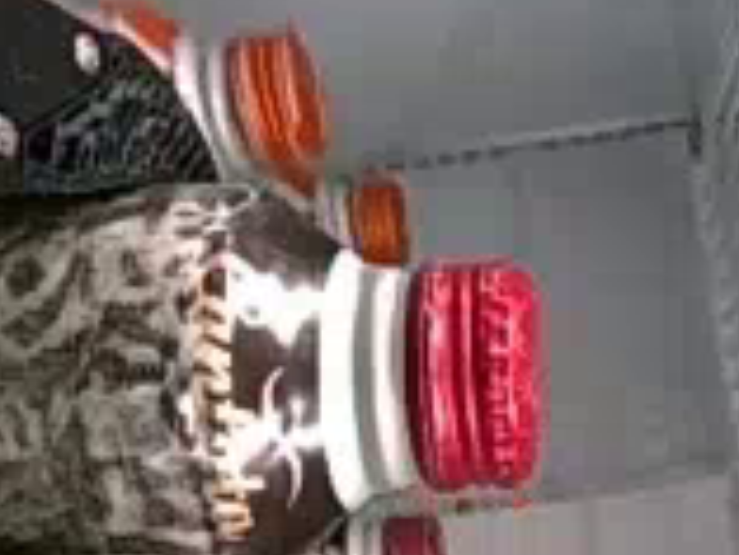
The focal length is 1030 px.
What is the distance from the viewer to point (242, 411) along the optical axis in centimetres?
15.1

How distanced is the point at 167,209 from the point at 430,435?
53 mm

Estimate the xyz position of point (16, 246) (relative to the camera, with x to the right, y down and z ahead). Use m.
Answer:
(-0.051, -0.004, 0.162)

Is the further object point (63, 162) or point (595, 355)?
point (595, 355)

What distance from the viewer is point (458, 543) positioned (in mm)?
526

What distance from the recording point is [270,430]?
0.154 metres

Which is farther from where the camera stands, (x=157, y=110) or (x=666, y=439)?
(x=666, y=439)

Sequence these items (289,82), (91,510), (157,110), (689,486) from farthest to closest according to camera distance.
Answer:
(689,486), (289,82), (157,110), (91,510)

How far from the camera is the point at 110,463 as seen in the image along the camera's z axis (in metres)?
0.149

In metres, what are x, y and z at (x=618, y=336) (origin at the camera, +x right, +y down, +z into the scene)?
(0.135, 0.031, 0.538)

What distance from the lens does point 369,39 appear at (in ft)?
1.443

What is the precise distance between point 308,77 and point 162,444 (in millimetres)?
168

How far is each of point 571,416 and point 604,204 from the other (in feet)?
0.383

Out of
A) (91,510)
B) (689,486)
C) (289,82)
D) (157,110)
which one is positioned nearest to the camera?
(91,510)

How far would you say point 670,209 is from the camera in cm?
54.2

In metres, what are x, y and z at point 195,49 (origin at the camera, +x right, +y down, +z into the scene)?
(-0.044, -0.060, 0.291)

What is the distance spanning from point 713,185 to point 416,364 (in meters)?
0.397

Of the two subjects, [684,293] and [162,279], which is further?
[684,293]

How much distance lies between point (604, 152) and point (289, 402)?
0.428m

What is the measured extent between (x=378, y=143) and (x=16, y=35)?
0.395m

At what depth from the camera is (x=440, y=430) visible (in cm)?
16.2

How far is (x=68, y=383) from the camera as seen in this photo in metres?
0.152

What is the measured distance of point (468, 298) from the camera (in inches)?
6.52
